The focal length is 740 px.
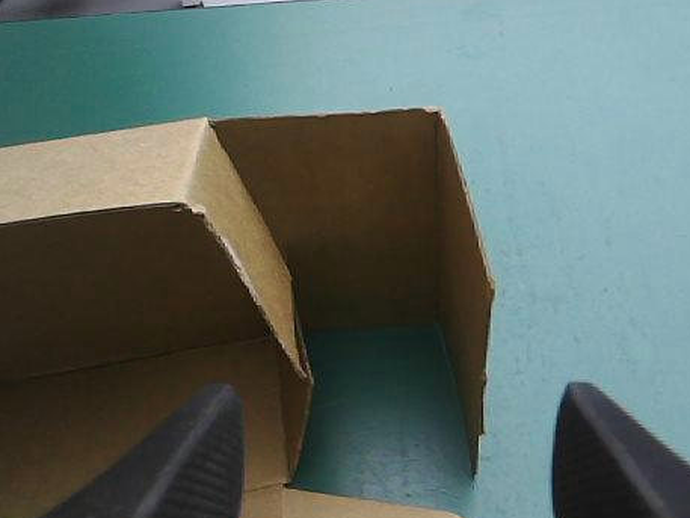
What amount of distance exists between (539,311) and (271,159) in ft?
0.701

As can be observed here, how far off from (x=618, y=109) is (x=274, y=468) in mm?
386

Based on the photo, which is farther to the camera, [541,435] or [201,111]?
[201,111]

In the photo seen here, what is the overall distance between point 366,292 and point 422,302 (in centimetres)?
3.7

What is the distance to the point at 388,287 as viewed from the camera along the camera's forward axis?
441 mm

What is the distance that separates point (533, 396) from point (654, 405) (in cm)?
6.8

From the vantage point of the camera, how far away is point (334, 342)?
47.0 cm

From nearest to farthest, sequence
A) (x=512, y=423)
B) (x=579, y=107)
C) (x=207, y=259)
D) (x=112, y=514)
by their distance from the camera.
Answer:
1. (x=112, y=514)
2. (x=207, y=259)
3. (x=512, y=423)
4. (x=579, y=107)

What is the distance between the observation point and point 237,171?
1.156ft

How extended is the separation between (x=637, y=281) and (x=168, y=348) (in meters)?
0.296

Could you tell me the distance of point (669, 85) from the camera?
592 millimetres

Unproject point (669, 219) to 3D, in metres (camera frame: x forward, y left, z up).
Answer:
(0.507, -0.225, 0.027)

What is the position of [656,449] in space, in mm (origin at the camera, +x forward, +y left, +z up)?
(95, -40, -24)

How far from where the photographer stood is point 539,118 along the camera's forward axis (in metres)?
0.580

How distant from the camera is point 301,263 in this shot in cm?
41.8

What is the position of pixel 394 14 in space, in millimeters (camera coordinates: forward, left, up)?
(681, -46, 225)

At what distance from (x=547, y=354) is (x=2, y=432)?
0.313m

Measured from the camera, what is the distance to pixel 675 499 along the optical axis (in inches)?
3.26

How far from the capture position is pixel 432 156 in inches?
14.16

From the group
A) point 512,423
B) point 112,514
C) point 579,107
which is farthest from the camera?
point 579,107

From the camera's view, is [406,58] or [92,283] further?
[406,58]

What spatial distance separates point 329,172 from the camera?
1.189ft
